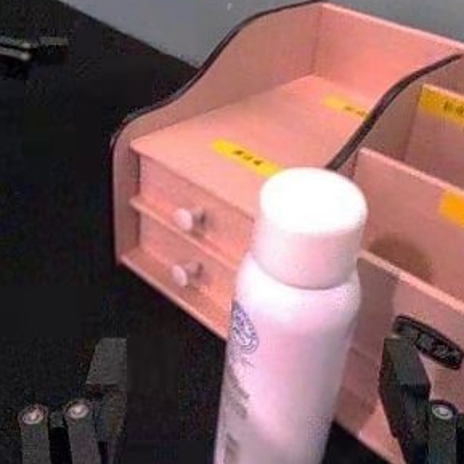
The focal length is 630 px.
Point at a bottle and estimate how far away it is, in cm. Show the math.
Pixel: (299, 293)
Endpoints: (231, 321), (350, 340)
Size in the image = sqrt((350 - 231)**2 + (340 - 321)**2) = 121 px
Real size ~ 4.1 cm
Depth = focal length * real size / size in the image = 630 * 4.1 / 121 = 21.3 cm
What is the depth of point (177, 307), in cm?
36.3
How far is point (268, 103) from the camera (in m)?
0.416
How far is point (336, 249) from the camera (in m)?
0.198
